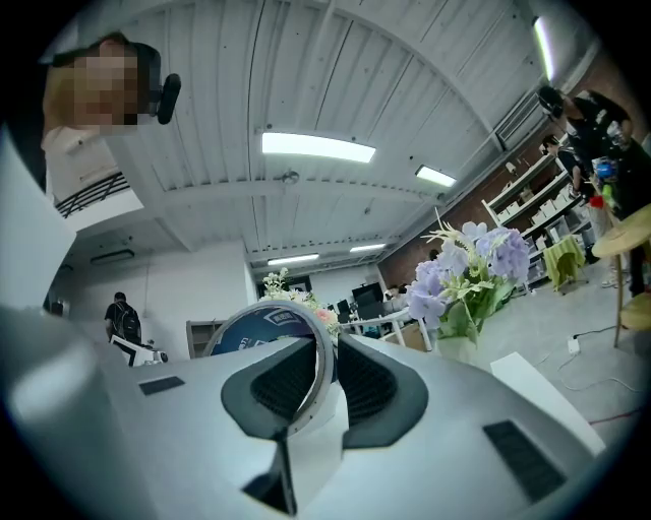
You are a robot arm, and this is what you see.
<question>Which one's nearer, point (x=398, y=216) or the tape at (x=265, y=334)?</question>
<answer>The tape at (x=265, y=334).</answer>
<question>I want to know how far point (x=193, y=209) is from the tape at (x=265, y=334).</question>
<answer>Estimated: 2.73m.</answer>
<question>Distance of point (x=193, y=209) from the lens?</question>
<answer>Depth: 1.84m.</answer>
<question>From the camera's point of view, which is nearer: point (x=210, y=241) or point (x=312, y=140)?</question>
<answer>That's point (x=312, y=140).</answer>
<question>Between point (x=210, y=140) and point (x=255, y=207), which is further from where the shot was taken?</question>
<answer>Looks like point (x=255, y=207).</answer>
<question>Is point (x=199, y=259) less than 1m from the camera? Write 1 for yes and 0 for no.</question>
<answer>0</answer>
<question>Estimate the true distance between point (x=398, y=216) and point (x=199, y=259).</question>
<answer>roughly 4.65m</answer>
